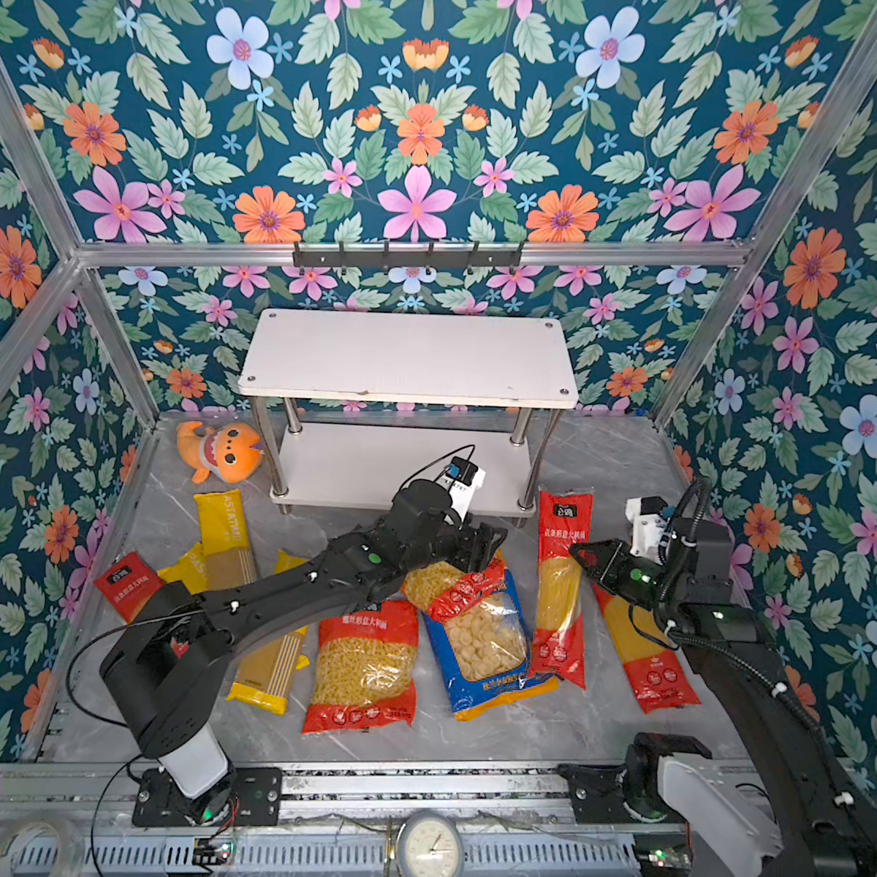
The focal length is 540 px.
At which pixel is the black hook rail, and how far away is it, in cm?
(338, 259), 93.7 cm
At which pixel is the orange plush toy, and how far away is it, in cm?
(233, 452), 105.8 cm
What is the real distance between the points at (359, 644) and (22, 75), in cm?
96.8
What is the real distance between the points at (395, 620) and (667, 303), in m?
0.800
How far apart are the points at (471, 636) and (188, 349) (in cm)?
80.4
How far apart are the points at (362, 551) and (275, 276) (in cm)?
61.3
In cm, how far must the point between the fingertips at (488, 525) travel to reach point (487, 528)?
9.1
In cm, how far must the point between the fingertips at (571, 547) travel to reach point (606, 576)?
10.9
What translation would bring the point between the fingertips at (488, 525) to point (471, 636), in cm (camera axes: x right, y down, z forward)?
-1.7, 18.6, 5.6
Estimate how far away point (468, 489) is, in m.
0.723
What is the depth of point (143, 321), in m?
1.084
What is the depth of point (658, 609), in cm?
62.7
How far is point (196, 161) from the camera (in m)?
0.837
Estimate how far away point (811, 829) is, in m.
0.414
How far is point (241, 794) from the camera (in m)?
0.758
